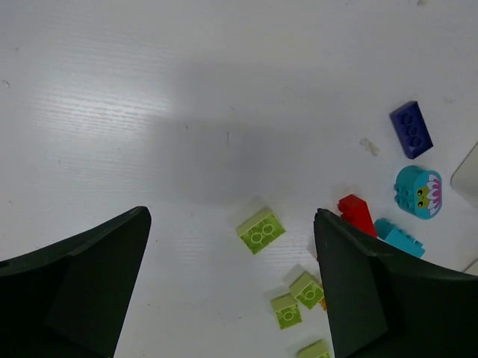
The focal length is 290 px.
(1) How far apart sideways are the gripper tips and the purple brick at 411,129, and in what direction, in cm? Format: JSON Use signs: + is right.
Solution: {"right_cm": 21.2}
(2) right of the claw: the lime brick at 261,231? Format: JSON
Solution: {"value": true}
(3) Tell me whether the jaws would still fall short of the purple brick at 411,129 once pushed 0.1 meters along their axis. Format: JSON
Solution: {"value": true}
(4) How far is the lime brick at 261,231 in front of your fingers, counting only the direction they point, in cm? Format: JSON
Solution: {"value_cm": 8.6}
